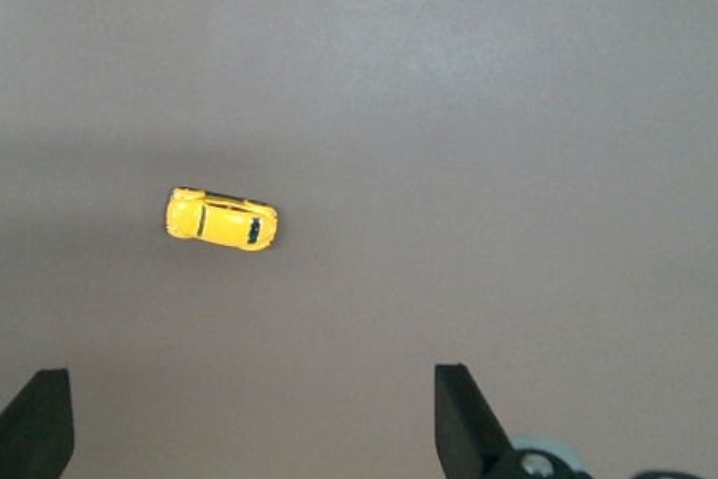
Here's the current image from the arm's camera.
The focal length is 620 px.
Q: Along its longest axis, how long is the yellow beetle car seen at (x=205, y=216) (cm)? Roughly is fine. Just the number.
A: 11
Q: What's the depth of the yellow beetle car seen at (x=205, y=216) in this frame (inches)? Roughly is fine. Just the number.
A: 23
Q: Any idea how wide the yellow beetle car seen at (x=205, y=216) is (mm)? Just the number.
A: 45
